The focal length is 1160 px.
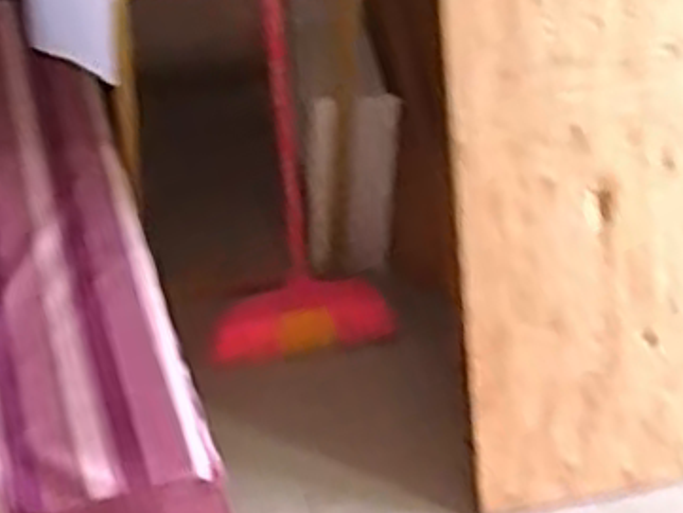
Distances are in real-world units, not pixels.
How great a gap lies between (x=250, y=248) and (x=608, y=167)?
2.077ft

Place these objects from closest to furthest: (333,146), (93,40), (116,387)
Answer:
(116,387)
(93,40)
(333,146)

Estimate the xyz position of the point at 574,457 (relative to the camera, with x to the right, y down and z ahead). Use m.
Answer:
(0.360, 0.311, 1.827)

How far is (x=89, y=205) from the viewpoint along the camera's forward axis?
182.4 centimetres

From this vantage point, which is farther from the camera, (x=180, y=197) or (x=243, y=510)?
(x=180, y=197)

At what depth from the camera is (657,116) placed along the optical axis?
6.055ft

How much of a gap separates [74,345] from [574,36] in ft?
2.851

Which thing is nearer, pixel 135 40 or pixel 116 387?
pixel 116 387

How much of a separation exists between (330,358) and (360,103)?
454 mm

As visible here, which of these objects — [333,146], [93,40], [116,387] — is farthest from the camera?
[333,146]

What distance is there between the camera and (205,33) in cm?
186.9

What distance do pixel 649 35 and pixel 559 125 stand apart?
0.676ft

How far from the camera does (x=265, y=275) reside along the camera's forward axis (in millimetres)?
2061

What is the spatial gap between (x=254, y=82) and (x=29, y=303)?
0.533 meters

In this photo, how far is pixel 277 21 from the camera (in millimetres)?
1922

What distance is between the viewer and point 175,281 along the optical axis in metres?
2.054

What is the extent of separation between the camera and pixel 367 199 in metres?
2.047

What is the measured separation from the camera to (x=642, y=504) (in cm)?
190.6

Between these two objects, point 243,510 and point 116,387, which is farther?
point 243,510

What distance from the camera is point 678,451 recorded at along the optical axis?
6.321ft

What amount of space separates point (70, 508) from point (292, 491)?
1.674ft

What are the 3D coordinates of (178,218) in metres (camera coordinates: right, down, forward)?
(-0.289, -0.067, 2.029)

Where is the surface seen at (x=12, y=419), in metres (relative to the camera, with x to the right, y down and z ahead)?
(-0.437, 0.215, 1.519)
